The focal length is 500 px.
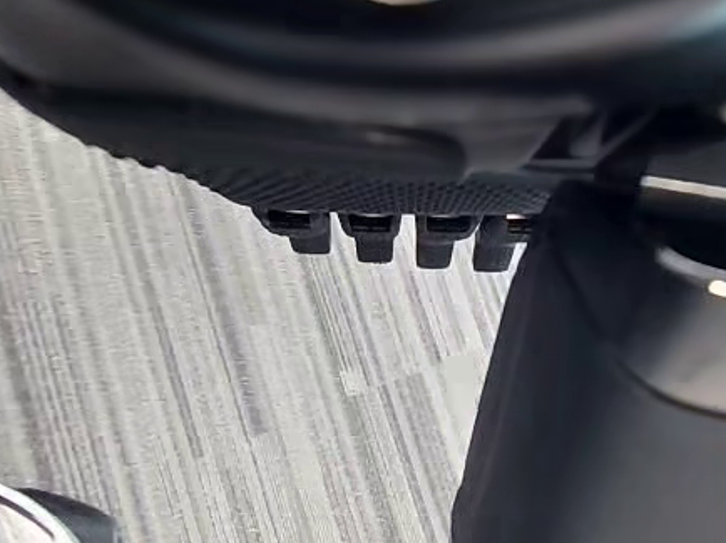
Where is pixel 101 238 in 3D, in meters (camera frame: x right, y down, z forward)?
(-0.290, -0.036, 0.591)

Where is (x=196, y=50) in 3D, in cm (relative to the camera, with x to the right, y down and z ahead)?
(-1.4, -1.9, 4.7)

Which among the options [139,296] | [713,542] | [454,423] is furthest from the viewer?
[454,423]

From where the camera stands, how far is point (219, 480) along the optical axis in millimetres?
575

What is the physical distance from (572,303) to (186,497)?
0.607 m

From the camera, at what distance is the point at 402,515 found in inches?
25.54

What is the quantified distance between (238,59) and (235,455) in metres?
0.605

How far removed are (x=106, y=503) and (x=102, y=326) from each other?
185 millimetres

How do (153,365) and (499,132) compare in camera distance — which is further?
(153,365)

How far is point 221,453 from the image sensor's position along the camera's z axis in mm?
583

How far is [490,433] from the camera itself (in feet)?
0.196

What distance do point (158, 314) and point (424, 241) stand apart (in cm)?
52.8

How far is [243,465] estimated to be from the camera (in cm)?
58.8

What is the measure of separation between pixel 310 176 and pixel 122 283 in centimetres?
58.4

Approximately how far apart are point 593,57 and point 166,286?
61.5 centimetres

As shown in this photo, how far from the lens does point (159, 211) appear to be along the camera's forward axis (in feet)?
2.045

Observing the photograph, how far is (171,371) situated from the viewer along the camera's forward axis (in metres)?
0.584

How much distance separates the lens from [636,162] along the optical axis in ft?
0.156

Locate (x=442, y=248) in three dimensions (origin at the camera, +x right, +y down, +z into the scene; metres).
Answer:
(0.023, -0.007, 0.145)

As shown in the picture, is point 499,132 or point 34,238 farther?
point 34,238

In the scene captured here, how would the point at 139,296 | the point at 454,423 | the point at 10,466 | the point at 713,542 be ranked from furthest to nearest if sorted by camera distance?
the point at 454,423
the point at 139,296
the point at 10,466
the point at 713,542

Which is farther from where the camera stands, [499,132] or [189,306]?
[189,306]

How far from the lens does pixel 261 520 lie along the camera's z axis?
1.905ft
